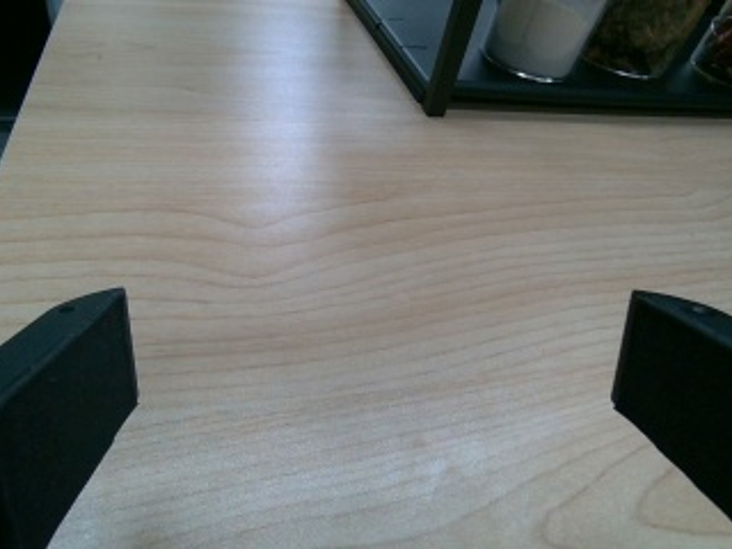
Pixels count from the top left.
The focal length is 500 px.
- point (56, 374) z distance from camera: 6.4 cm.
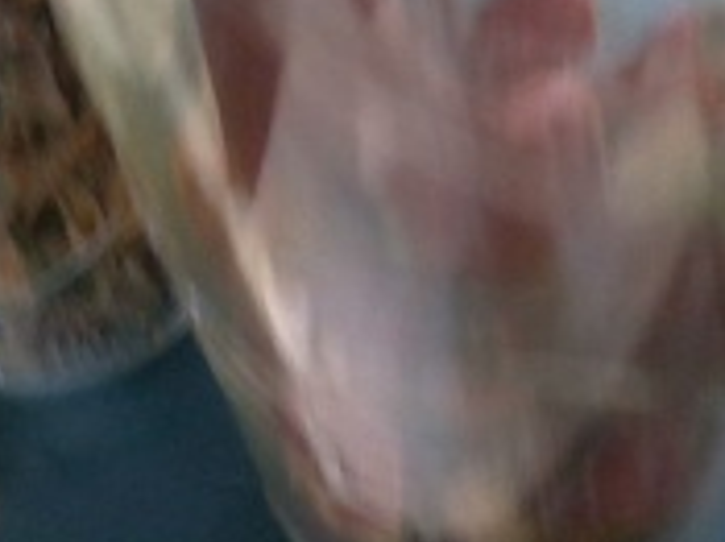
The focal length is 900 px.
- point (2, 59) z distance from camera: 12.2 cm.
